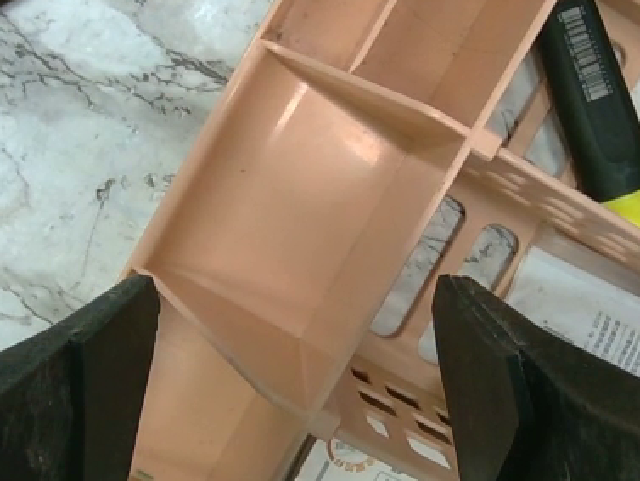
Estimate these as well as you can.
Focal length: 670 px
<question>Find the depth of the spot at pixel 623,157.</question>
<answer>23.5 centimeters</answer>
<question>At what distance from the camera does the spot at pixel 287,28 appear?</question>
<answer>23.0 centimeters</answer>
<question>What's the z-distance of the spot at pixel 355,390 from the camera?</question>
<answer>21.0 centimeters</answer>
